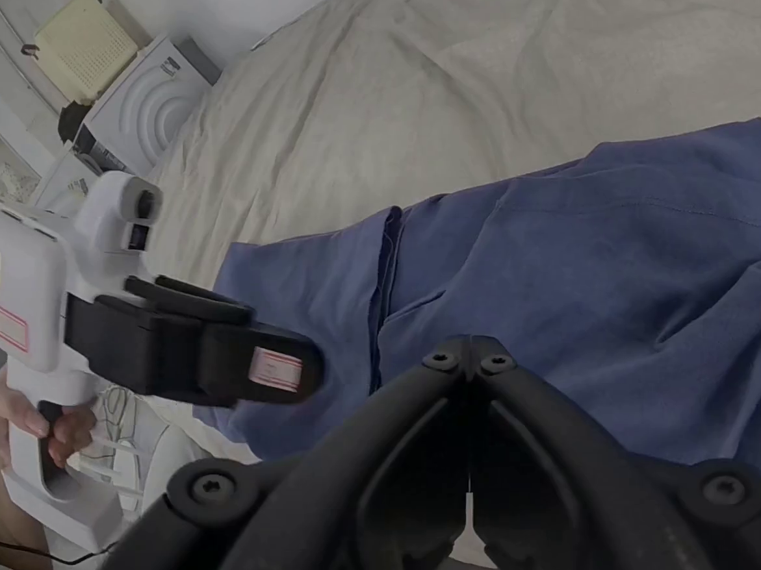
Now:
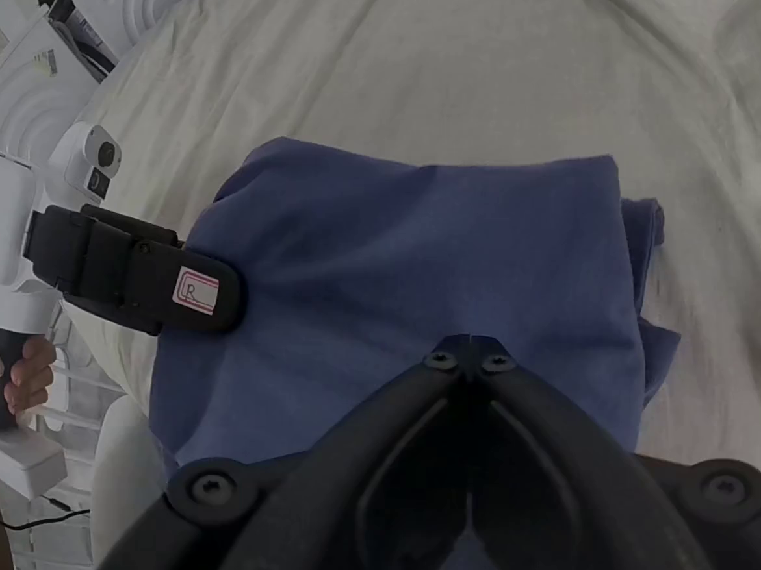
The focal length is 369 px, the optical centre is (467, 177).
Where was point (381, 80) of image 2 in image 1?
[305, 171]
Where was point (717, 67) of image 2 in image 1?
[501, 98]
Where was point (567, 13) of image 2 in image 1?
[414, 90]
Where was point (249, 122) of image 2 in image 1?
[235, 216]
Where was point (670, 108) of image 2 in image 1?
[461, 144]
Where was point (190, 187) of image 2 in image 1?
[203, 266]
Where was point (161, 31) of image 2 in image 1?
[174, 151]
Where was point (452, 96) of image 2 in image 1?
[340, 173]
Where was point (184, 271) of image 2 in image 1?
moved
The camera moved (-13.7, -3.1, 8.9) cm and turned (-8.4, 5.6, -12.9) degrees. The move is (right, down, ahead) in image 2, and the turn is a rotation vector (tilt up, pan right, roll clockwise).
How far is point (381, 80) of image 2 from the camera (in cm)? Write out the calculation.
Same point in image 1: (305, 171)
Lens distortion: too large to triangulate
Depth by eye ≈ 26.4 cm
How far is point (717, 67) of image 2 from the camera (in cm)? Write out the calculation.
Same point in image 1: (501, 98)
Lens distortion: too large to triangulate
Depth by eye ≈ 18.9 cm
